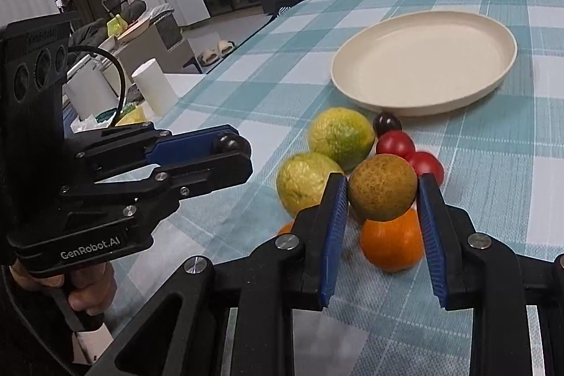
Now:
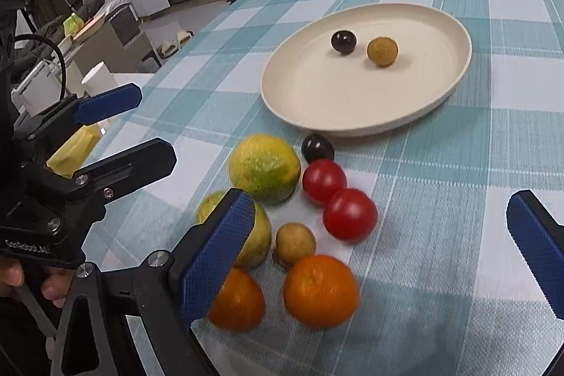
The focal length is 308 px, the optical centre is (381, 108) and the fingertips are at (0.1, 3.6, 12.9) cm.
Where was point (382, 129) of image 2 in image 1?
[444, 109]
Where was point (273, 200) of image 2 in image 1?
[351, 163]
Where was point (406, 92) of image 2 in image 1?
[461, 82]
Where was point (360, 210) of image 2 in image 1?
[430, 168]
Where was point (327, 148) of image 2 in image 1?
[396, 124]
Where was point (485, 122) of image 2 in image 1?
[530, 107]
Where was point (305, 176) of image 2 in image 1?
[378, 144]
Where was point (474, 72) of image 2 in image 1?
[518, 68]
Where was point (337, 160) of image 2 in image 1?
[405, 133]
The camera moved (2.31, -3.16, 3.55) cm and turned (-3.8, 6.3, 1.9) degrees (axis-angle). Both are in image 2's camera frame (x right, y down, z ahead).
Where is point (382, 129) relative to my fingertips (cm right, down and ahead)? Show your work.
In image 1: (444, 109)
Lens distortion: small
Corrected for the turn = (444, 109) rotated by (3.8, -6.3, -1.9) degrees = (409, 87)
Shift in y = 87 - 129 = -42 px
Pixels from centre = 87 - 108 = -21 px
Depth = (focal length * move down - pixels from centre * move ahead) / shift = (308 * (-3.16) - (-21) * 3.55) / (-42) = (-973.28 - (-74.55)) / (-42) = -898.73 / (-42) = 21.4 cm
Right of the camera = (x - centre x) * depth / focal length = (382 - 381) * 21.4 / 308 = 0.1 cm
Down from the camera = (y - centre y) * depth / focal length = (129 - 108) * 21.4 / 308 = 1.5 cm
Offset = (right, down, depth) - fingertips = (0.1, 1.5, 21.4) - (0.1, 3.6, 12.9) = (0.0, -2.1, 8.5) cm
Would closing now pinch that exact spot? no
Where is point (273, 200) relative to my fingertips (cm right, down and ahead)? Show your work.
In image 1: (351, 163)
Lens distortion: too large to triangulate
Depth ~ 18.4 cm
Right of the camera ~ -6.9 cm
Down from the camera ~ 5.9 cm
Offset = (right, down, depth) - fingertips = (-6.9, 5.9, 18.4) - (0.1, 3.6, 12.9) = (-7.0, 2.3, 5.5) cm
Would closing now pinch that exact spot? no
